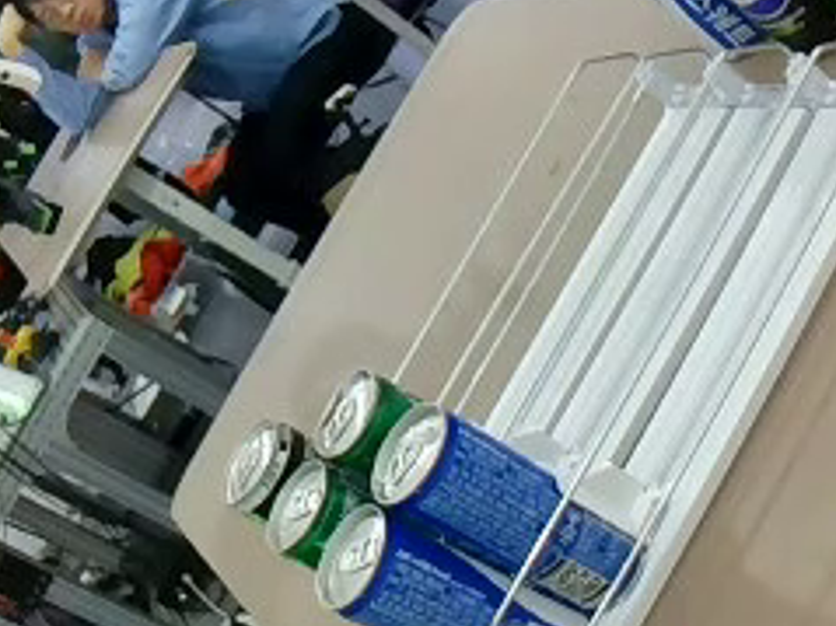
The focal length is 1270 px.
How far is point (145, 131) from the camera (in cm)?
256.7
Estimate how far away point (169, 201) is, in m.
2.769
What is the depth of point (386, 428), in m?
0.632
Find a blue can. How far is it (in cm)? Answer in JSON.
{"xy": [445, 473], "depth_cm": 55.8}
